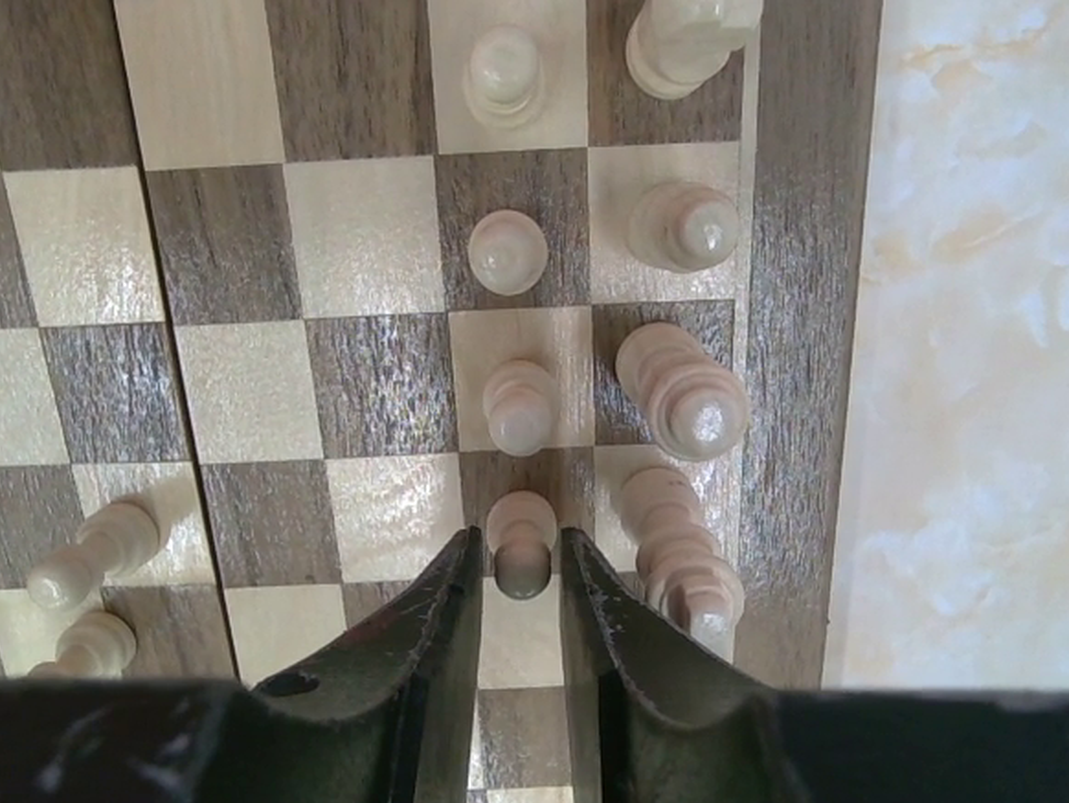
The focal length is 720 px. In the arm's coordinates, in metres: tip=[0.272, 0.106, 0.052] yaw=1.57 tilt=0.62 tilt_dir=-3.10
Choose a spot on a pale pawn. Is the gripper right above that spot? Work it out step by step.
Pale pawn: at (522, 563)
Where the gripper would land: (521, 544)
Offset right in the picture: about 0.000 m
Offset up in the picture: about -0.001 m
Picture right, in the arm's axes = (cos(yaw), sin(yaw)) = (cos(1.57), sin(1.57)) = (0.001, 1.000)
Picture up, in the arm's axes = (-sin(yaw), cos(yaw)) = (-1.000, 0.001)
Move = offset right * picture right + offset up * picture up = 0.000 * (0.001, 1.000) + (-0.001) * (-1.000, 0.001) = (0.001, 0.000) m
Goal = tip + move = (0.272, 0.106) + (0.001, 0.000) = (0.273, 0.106) m
Length of the move = sqrt(0.001^2 + 0.000^2) = 0.001 m
Lined up (within 0.02 m)? 0.001 < 0.02, so yes
